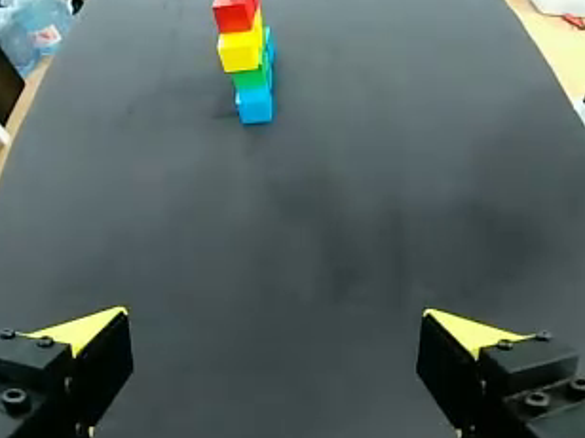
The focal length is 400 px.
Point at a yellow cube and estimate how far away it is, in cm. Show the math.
Position in the image: (240, 48)
Opposite edges: (216, 45), (263, 39)
Span in pixels = √((263 - 216)² + (45 - 39)²) = 47 px
Real span ≈ 4.3 cm
Distance = focal length × real span / span in pixels = 400 × 4.3 / 47 = 36.6 cm
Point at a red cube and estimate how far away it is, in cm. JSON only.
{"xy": [236, 4], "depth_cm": 32.3}
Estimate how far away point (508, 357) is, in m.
0.07
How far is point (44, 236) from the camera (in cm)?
36.5
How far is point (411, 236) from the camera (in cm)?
30.5
